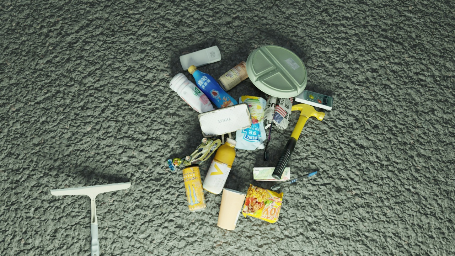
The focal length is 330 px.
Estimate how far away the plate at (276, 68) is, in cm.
114.7
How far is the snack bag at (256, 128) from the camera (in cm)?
114.3
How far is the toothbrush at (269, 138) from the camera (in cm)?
115.2
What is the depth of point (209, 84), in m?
1.123
